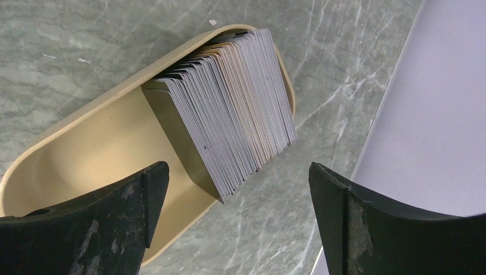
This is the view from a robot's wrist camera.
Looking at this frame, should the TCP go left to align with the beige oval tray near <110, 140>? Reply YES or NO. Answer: YES
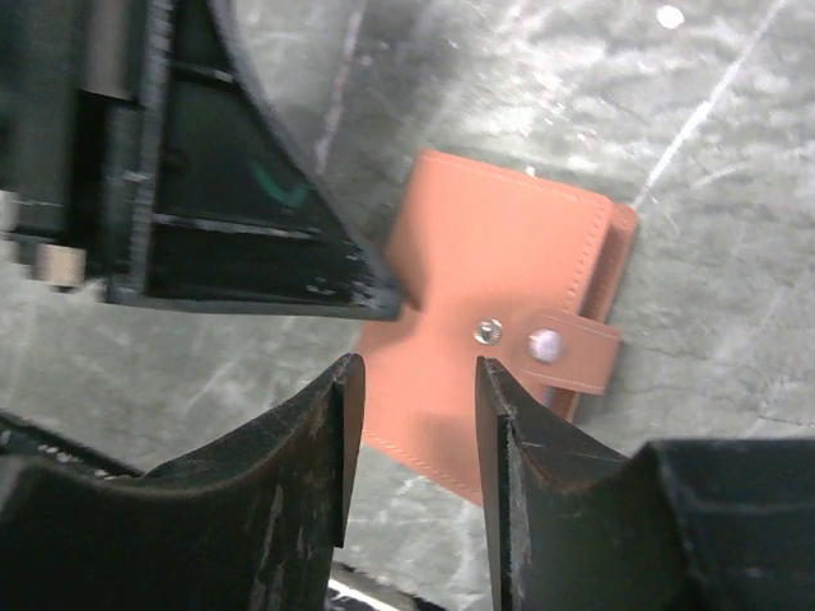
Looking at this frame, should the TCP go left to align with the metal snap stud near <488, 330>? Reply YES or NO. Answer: NO
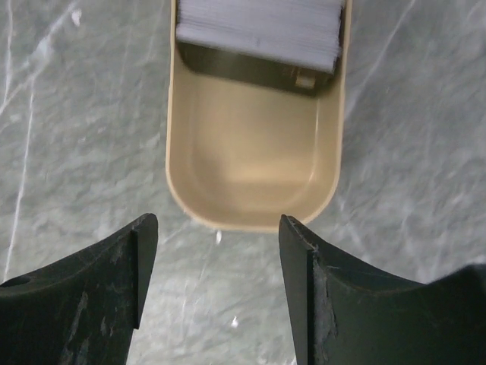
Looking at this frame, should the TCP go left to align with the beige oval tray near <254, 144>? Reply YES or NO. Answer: NO
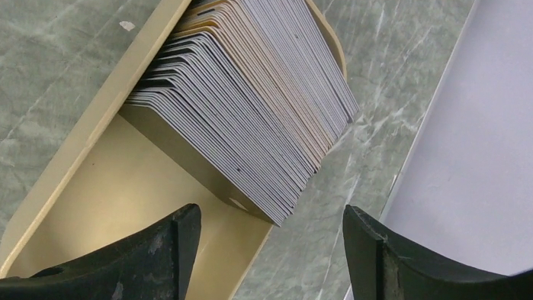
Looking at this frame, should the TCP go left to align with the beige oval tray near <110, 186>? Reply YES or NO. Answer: YES
